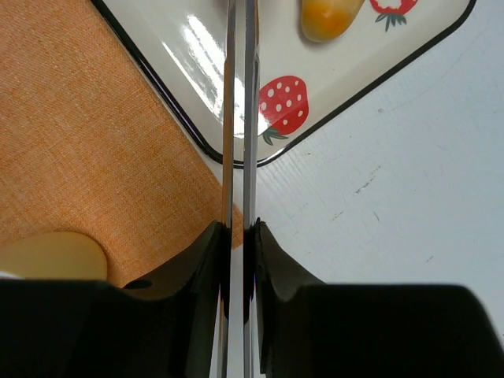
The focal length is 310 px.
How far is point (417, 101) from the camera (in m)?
0.28
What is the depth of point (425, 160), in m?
0.29
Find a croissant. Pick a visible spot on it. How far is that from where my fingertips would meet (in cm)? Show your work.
Where the fingertips would meet: pixel (239, 228), depth ≈ 14.9 cm
Croissant: pixel (327, 16), depth ≈ 22.3 cm
Forward = object depth − fingertip depth = 22.3 − 14.9 = 7.4 cm
Right of the fingertips ≈ 6.1 cm
Down from the fingertips ≈ -14.6 cm
Total distance = √(forward² + right² + down²) = √(7.4² + 6.1² + (-14.6)²) = 17.5 cm
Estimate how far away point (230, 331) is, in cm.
28.4
